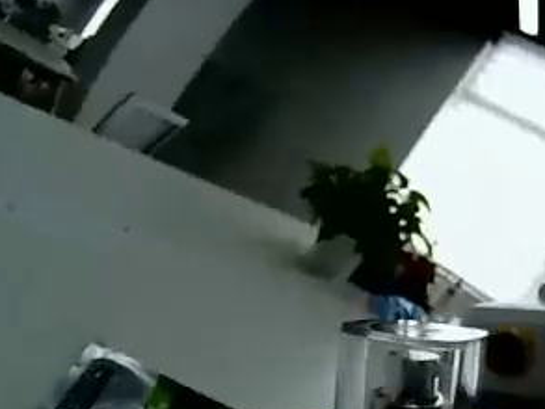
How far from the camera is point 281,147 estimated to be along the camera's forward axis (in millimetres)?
2843

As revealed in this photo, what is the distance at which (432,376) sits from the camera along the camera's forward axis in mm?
84

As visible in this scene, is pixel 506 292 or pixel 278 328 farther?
pixel 506 292

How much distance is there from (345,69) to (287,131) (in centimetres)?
61.6

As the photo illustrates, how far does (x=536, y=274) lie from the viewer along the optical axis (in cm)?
186.0

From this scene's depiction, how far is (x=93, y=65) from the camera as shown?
2.381 metres

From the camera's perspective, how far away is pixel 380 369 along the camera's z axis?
0.091 metres

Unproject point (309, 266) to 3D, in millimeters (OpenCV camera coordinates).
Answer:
(96, 161, 1013)

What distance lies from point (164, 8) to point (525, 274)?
2.825 m

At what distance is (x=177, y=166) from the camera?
329.3 centimetres

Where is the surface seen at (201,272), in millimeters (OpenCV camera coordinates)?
(-109, 97, 581)

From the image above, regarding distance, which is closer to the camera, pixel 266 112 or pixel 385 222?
pixel 385 222

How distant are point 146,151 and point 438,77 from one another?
1.966 m

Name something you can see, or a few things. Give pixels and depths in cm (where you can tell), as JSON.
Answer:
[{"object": "potted plant", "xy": [371, 211], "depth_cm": 99.4}, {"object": "table", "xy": [34, 220]}]

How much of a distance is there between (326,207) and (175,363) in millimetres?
734

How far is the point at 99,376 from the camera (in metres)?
0.259

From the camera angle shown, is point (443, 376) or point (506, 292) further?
point (506, 292)

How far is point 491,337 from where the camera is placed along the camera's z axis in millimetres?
157
